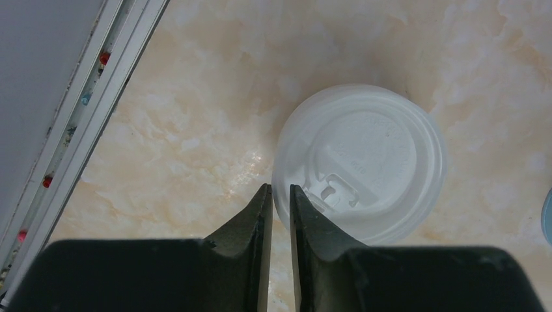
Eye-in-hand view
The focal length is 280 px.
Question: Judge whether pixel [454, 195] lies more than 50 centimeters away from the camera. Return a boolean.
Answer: False

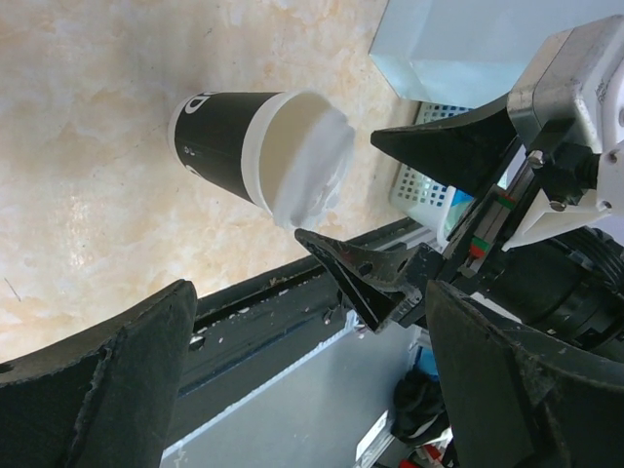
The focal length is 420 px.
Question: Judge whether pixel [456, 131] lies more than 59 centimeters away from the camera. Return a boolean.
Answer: False

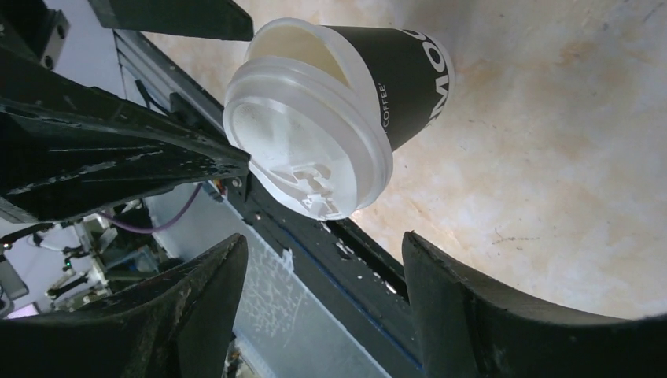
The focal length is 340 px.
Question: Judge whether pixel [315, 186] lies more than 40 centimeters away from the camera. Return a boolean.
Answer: False

